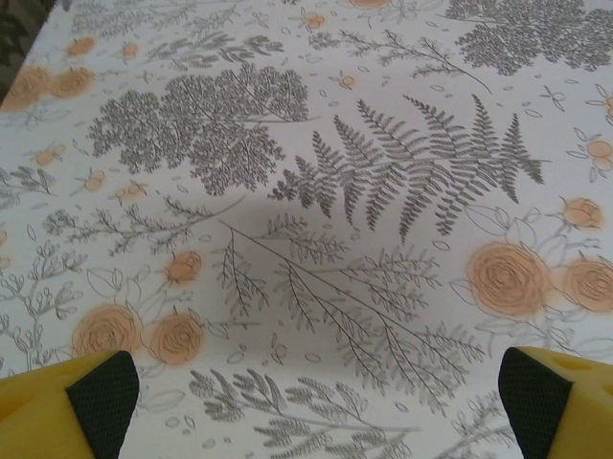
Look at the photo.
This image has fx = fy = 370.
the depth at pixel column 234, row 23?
roughly 29.4 centimeters
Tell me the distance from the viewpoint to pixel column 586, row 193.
roughly 20.4 centimeters
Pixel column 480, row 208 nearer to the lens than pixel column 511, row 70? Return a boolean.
true
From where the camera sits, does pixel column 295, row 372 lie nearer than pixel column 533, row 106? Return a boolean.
true
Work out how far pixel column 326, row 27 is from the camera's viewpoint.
roughly 27.9 centimeters
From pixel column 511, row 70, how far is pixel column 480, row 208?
roughly 10.6 centimeters
